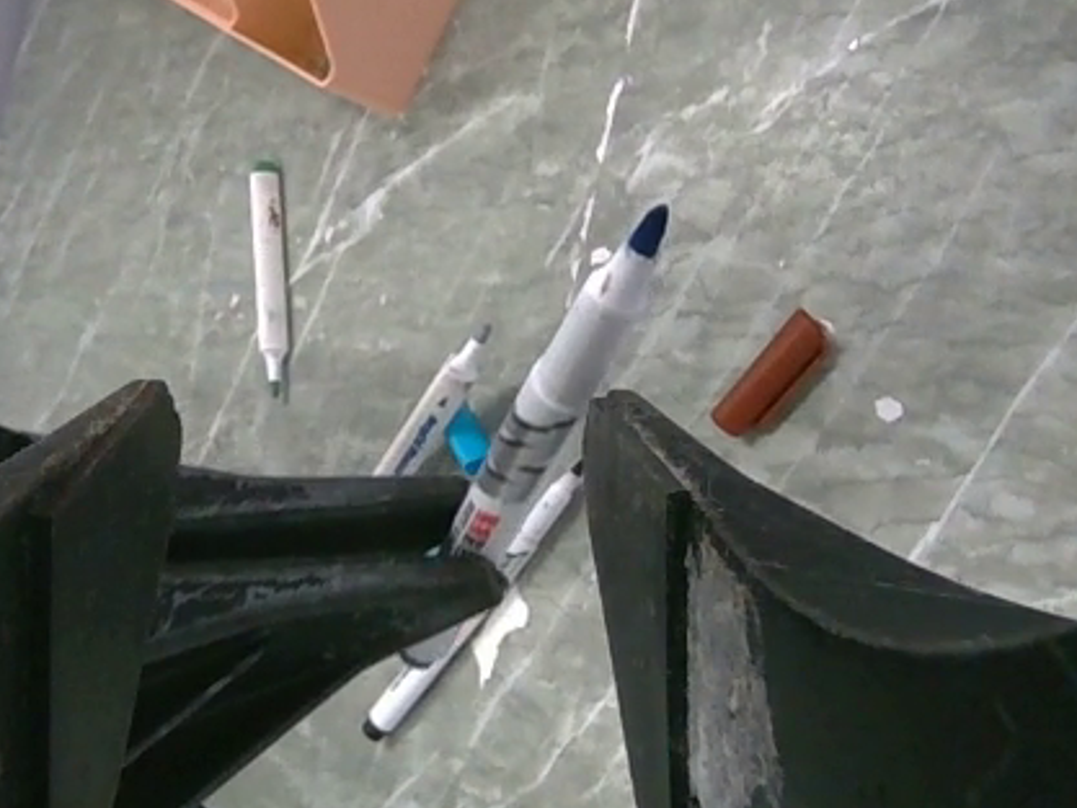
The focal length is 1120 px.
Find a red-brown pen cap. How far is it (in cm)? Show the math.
Location: (773, 373)
Edges: (728, 431), (820, 320)
Size in the image = √((820 - 728)² + (431 - 320)²) = 144 px
Real size ≈ 4.2 cm
Distance from the camera = focal length · real size / size in the image = 1120 · 4.2 / 144 = 32.7 cm
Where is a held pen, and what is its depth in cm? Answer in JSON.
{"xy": [574, 357], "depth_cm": 14.9}
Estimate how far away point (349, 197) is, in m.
0.49
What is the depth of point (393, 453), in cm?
40.8
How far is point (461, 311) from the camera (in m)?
0.43
